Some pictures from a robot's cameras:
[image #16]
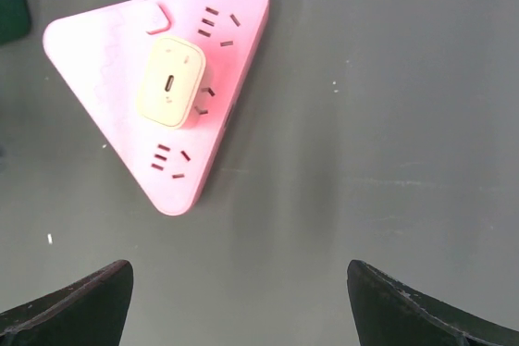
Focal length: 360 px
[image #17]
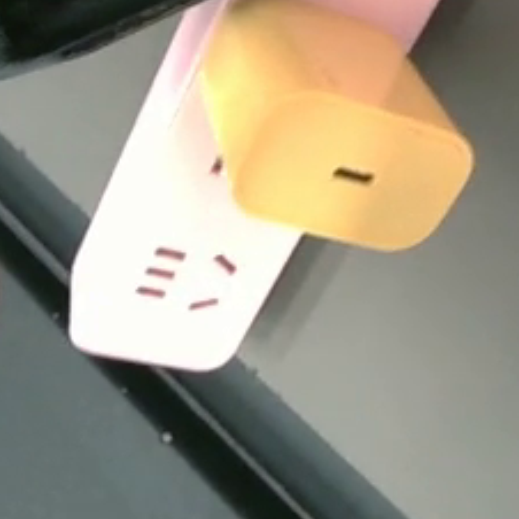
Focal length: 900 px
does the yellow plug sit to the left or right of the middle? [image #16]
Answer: left
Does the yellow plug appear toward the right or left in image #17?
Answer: right
